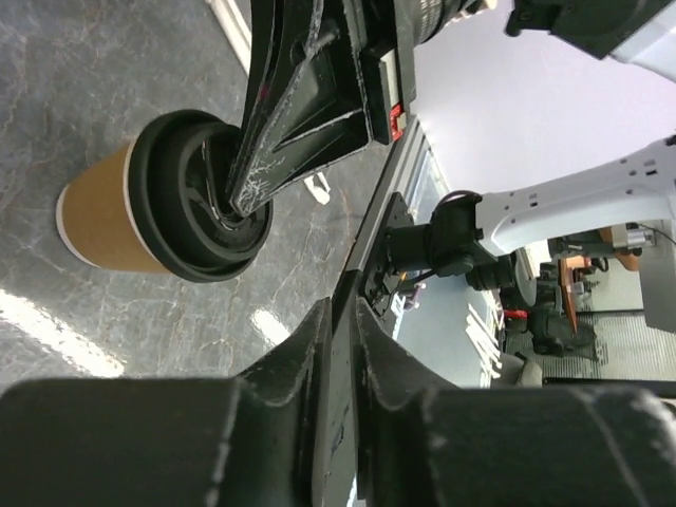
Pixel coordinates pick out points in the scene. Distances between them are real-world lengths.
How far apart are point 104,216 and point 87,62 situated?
13.5 centimetres

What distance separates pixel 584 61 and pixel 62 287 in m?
0.716

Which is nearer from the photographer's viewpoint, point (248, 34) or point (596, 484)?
point (596, 484)

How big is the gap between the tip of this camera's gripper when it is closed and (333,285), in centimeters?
32.4

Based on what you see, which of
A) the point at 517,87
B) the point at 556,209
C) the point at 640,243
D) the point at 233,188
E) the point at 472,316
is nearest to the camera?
the point at 233,188

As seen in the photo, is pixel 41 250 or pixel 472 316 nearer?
pixel 41 250

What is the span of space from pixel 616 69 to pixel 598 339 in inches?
163.11

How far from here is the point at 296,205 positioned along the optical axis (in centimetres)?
43.3

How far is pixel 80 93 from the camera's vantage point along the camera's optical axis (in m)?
0.260

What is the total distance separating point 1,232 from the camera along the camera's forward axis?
0.217m

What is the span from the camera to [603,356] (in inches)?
155.34

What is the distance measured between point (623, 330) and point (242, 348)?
4.648 m

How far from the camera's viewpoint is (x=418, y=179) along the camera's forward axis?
738mm

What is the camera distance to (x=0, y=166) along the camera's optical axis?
0.221 m

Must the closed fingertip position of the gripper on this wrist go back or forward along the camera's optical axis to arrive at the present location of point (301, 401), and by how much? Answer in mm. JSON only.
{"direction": "back", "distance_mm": 85}

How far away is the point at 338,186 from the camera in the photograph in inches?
20.02

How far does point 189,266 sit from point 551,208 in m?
0.373

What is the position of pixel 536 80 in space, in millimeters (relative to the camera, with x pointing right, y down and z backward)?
(308, -279, -659)

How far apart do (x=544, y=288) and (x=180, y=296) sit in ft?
11.626

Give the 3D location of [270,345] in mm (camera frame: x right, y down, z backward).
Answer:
(-67, 83, -378)

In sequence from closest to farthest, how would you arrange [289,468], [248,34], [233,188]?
[289,468]
[233,188]
[248,34]

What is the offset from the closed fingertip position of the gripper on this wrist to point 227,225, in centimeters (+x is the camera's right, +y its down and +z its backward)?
(-5.7, -3.3, -5.8)

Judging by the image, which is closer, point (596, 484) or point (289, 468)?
point (596, 484)

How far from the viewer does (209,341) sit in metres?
0.321

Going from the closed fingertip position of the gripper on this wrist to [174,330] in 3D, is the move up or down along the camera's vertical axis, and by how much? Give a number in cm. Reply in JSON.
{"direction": "down", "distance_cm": 3.6}

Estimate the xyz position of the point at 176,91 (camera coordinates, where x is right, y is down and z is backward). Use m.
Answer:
(-0.131, -0.128, -0.323)

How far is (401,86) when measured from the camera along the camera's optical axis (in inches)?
7.82
